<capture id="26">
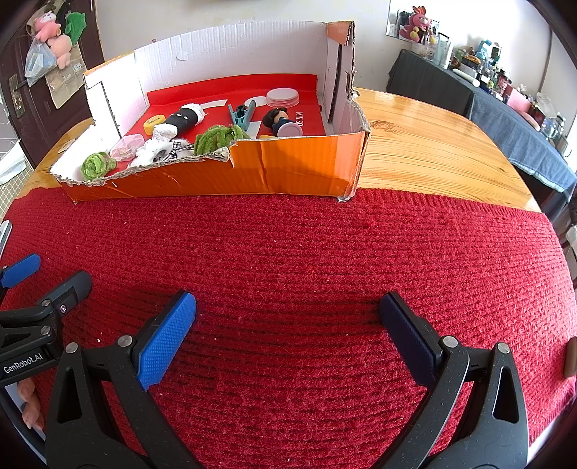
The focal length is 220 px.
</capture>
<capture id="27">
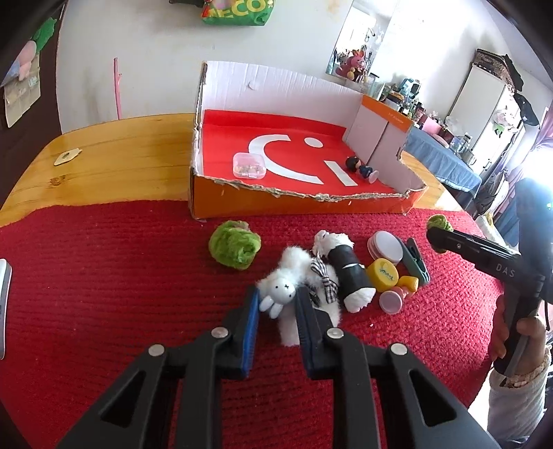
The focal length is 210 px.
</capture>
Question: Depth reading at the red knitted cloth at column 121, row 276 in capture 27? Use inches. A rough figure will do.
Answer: 5

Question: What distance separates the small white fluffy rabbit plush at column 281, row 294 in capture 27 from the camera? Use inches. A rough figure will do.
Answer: 5

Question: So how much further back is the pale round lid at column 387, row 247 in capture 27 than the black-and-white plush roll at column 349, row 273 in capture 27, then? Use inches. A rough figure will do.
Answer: 2

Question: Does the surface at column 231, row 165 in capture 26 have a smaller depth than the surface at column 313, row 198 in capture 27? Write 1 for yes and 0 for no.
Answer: 1

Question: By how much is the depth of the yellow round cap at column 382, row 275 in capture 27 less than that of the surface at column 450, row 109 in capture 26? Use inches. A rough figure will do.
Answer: 13

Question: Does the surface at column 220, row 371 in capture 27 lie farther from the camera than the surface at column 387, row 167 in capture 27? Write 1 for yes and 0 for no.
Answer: 0

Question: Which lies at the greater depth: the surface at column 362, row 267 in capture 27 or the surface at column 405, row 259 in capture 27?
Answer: surface at column 405, row 259 in capture 27

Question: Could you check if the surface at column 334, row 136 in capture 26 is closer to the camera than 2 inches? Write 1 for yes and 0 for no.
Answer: 0

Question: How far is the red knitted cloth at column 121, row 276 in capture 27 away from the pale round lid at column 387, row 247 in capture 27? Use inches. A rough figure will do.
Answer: 9

